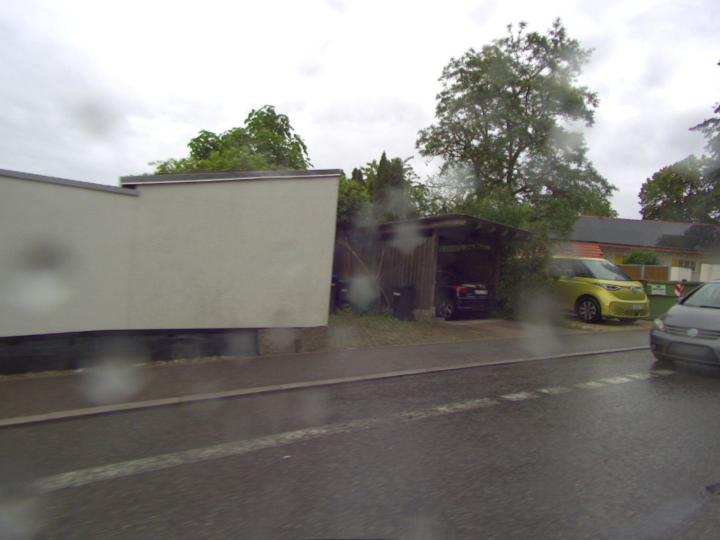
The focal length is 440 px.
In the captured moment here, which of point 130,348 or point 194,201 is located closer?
point 130,348

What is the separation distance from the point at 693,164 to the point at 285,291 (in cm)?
6064

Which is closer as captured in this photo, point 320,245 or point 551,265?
point 320,245

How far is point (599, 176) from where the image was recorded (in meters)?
22.9

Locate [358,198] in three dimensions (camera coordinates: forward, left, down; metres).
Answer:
(12.93, 0.06, -2.01)

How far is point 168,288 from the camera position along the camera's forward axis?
617 centimetres

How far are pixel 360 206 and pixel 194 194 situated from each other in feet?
23.7

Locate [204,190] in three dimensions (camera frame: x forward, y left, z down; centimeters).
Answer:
(636, 225, -111)

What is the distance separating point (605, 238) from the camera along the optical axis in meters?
36.2

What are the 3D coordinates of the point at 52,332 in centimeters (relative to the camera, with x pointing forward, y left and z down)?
(541, 382, 75)

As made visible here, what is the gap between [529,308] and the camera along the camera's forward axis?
12473 millimetres

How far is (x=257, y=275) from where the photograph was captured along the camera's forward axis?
6865mm

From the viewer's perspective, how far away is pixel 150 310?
6.04 m

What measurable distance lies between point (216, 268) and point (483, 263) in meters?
9.26

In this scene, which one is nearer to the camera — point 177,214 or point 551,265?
point 177,214

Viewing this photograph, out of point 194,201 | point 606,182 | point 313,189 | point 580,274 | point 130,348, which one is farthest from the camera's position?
point 606,182

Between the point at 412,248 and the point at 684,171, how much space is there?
51.2 meters

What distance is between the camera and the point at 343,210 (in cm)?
1279

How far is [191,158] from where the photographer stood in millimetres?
9770

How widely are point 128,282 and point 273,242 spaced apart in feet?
7.02

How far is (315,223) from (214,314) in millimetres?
2141

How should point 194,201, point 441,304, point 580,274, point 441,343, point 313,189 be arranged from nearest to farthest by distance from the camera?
point 194,201 < point 313,189 < point 441,343 < point 441,304 < point 580,274

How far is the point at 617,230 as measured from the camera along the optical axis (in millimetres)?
37169
